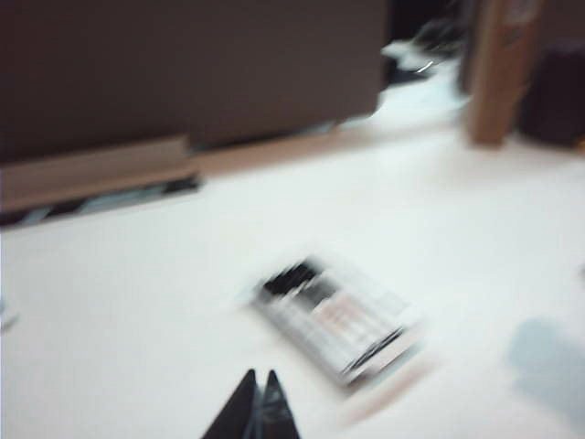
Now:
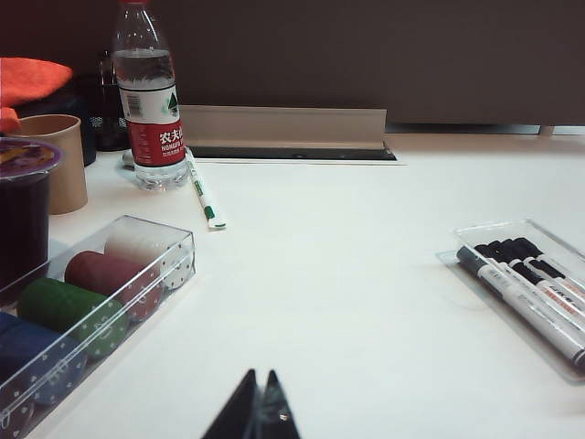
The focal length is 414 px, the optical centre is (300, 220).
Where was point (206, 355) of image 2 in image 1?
out of view
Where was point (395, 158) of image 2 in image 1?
[199, 188]
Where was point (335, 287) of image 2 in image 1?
[135, 368]
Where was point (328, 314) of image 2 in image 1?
[127, 403]
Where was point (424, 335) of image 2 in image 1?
[217, 396]
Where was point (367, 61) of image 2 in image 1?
[154, 93]
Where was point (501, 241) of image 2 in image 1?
[284, 274]
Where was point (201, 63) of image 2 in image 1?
out of view
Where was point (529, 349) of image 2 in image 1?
[305, 379]
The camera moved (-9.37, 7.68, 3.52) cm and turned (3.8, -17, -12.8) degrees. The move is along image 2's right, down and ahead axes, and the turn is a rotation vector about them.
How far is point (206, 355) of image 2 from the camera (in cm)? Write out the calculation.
Same point in image 1: out of view, so can't triangulate
Depth: about 29.4 cm
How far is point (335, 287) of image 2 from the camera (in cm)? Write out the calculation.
Same point in image 1: (135, 368)
Lens distortion: small
Without the rotation = (135, 368) rotated by (-3.8, 17, 12.8) degrees = (234, 361)
Shift in x = 234 - 335 = -101 px
Pixels from centre = 234 - 300 = -66 px
Depth = (focal length * move right - pixels from centre * move ahead) / shift = (414 * (-9.37) - (-66) * 3.52) / (-101) = (-3879.18 - (-232.32)) / (-101) = -3646.86 / (-101) = 36.1 cm
